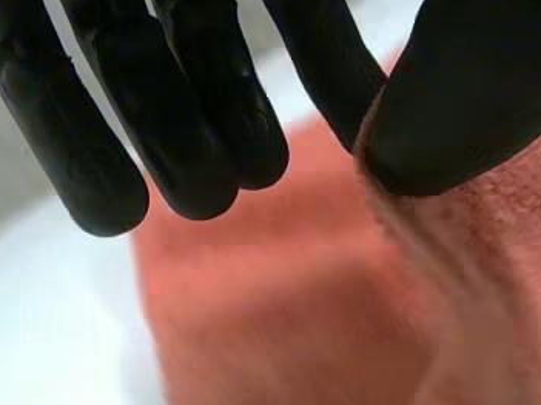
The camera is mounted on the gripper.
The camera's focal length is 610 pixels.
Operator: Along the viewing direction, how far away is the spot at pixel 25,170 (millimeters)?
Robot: around 637 mm
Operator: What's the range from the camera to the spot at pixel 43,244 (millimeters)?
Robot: around 546 mm
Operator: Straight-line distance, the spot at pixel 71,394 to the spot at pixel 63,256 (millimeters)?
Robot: around 204 mm
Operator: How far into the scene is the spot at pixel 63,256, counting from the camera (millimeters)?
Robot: around 480 mm
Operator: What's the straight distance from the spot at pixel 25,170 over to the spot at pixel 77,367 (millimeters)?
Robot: around 377 mm
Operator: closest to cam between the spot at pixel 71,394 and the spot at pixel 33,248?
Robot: the spot at pixel 71,394
